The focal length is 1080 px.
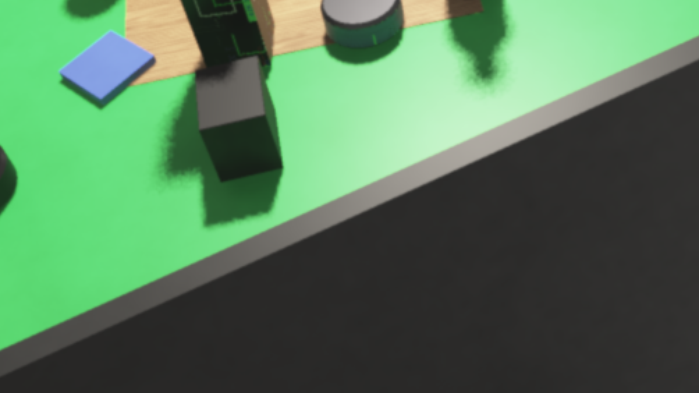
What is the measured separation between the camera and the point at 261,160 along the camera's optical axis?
1021mm

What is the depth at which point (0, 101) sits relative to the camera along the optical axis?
1.17m

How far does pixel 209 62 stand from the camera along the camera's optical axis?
1.12 meters

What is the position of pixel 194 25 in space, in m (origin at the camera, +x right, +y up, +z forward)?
(-0.156, 0.171, 1.079)

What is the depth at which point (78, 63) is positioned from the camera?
3.831ft

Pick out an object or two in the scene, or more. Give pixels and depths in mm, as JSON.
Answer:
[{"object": "can", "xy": [362, 10], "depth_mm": 1101}]

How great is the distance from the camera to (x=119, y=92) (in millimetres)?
1141

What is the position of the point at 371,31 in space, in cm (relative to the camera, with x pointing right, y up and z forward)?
(2.2, 16.8, 109.5)

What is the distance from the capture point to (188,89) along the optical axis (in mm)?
1126

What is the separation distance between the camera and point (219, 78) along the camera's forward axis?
1016 mm

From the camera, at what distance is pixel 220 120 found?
981mm
